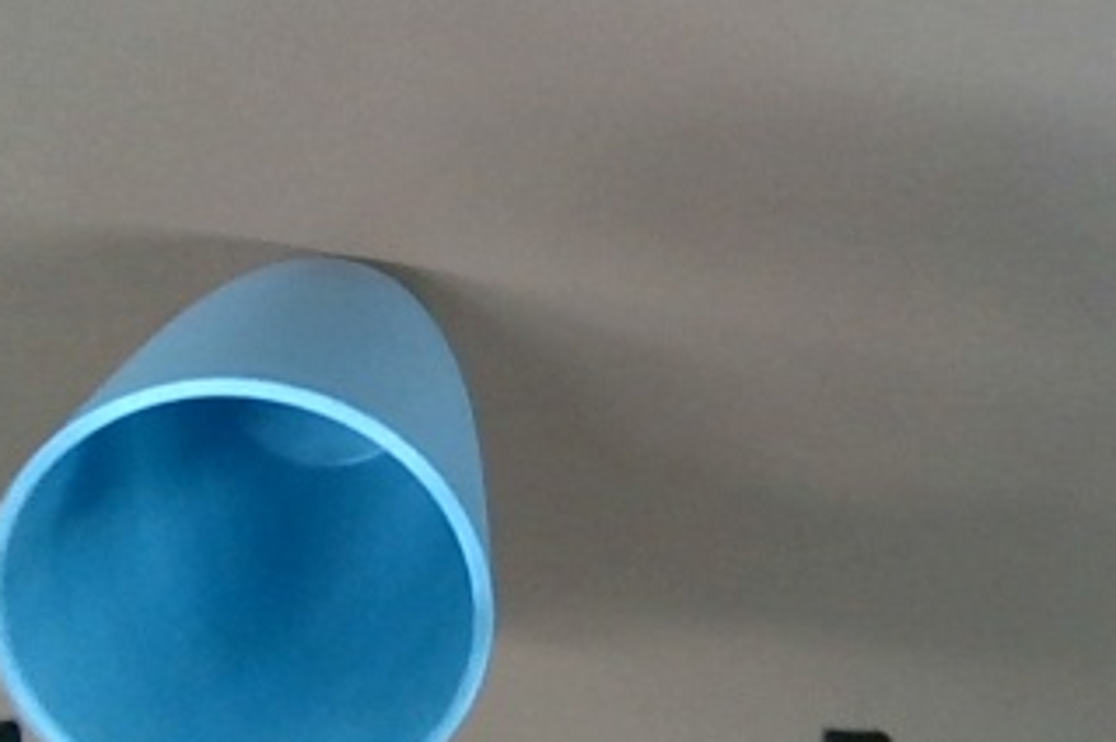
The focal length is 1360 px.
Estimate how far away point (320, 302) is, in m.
0.257
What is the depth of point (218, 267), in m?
0.299
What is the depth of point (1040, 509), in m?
0.317
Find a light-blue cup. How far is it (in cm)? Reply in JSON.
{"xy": [239, 568], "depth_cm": 27.7}
